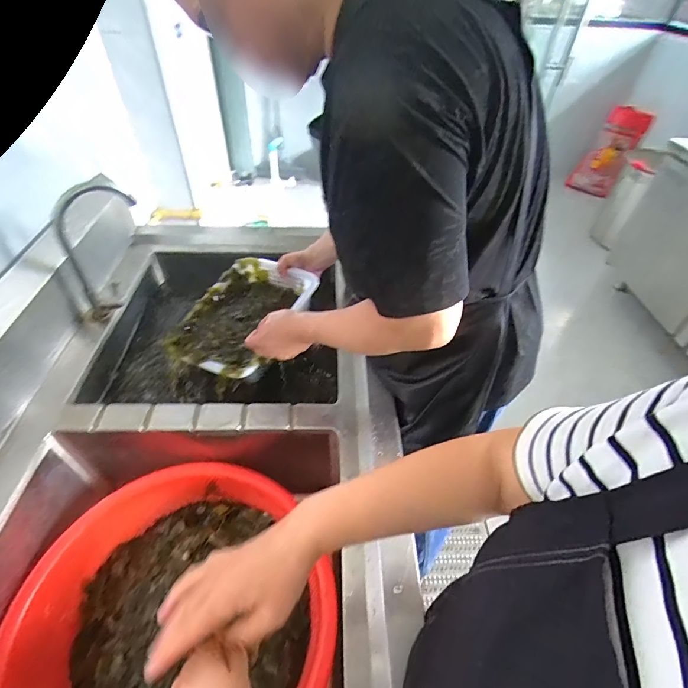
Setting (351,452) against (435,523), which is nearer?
(435,523)

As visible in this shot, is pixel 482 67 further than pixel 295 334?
No

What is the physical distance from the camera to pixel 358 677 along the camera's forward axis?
46.9 centimetres

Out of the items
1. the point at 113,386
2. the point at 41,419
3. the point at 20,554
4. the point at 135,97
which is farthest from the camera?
the point at 135,97

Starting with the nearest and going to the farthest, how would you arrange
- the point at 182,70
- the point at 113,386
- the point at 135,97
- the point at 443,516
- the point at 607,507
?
the point at 607,507 < the point at 443,516 < the point at 113,386 < the point at 135,97 < the point at 182,70

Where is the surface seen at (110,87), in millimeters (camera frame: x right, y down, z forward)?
(-598, -658, 1004)

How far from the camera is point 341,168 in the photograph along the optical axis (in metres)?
0.41

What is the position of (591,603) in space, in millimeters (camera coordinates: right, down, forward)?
(127, 133, 201)

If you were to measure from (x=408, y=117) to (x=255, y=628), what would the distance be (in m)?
0.45

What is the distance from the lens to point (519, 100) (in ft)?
1.29

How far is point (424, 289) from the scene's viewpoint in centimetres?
42.8

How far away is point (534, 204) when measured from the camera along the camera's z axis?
1.703ft

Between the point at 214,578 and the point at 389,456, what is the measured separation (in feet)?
1.15

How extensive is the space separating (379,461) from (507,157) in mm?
454

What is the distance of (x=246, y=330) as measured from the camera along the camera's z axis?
818 mm

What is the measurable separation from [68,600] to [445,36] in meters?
0.95

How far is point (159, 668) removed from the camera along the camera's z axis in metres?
0.30

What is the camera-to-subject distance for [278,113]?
251.8 cm

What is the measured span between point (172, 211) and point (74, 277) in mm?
545

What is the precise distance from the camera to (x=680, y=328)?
1.63 meters

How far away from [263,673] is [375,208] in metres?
0.67

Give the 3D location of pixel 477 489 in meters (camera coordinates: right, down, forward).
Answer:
(0.121, 0.132, 0.354)

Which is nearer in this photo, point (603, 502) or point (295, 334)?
point (603, 502)
